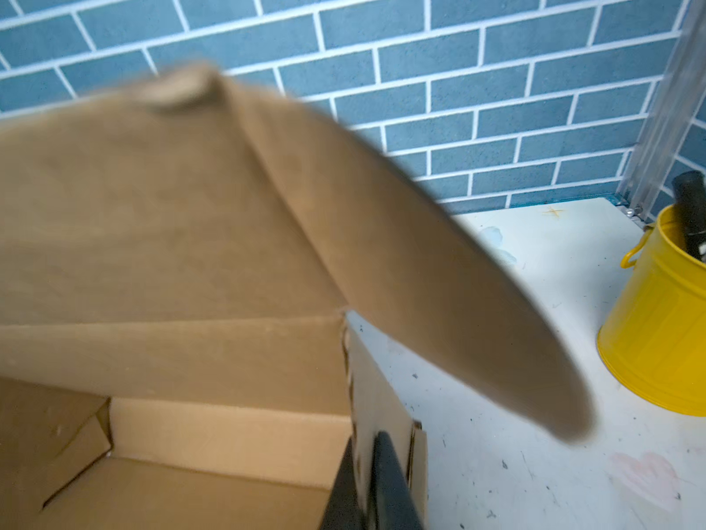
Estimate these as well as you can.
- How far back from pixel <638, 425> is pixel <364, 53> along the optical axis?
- 16.4cm
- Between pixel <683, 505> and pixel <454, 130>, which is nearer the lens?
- Pixel <683, 505>
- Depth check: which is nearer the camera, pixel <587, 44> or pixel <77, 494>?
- Pixel <77, 494>
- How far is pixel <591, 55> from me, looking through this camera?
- 36.2cm
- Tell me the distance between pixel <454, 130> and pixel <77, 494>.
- 52.7cm
